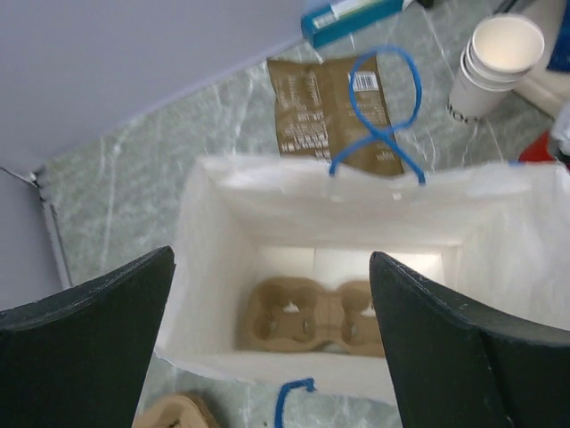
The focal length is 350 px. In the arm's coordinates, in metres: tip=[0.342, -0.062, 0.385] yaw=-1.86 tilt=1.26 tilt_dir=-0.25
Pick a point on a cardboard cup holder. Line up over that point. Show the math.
Cardboard cup holder: pixel (294, 316)
Going straight down, the gripper lands at: (307, 322)
Error right in the image: about -0.020 m
Error up in the image: about 0.010 m
Image right, in the arm's axes = (cos(yaw), sin(yaw)) = (cos(-1.86), sin(-1.86)) = (-0.285, -0.958)
Image up, in the arm's axes = (-sin(yaw), cos(yaw)) = (0.958, -0.285)
Move = error right * image right + error up * image up = -0.020 * (-0.285, -0.958) + 0.010 * (0.958, -0.285) = (0.015, 0.016) m
Goal = tip + move = (0.342, -0.062) + (0.015, 0.016) = (0.357, -0.046) m
Length of the move = sqrt(0.015^2 + 0.016^2) = 0.022 m
Lined up to begin with (within 0.02 m)? 0.022 >= 0.02, so no
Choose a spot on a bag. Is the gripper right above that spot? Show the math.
Bag: pixel (484, 231)
Going straight down, the gripper lands at: (307, 322)
Error right in the image: about 0.189 m
Error up in the image: about 0.081 m
Image right, in the arm's axes = (cos(yaw), sin(yaw)) = (cos(-1.86), sin(-1.86)) = (-0.285, -0.958)
Image up, in the arm's axes = (-sin(yaw), cos(yaw)) = (0.958, -0.285)
Move = error right * image right + error up * image up = 0.189 * (-0.285, -0.958) + 0.081 * (0.958, -0.285) = (0.024, -0.204) m
Goal = tip + move = (0.342, -0.062) + (0.024, -0.204) = (0.366, -0.266) m
Length of the move = sqrt(0.024^2 + (-0.204)^2) = 0.205 m
Lined up (within 0.02 m)? 0.205 >= 0.02, so no
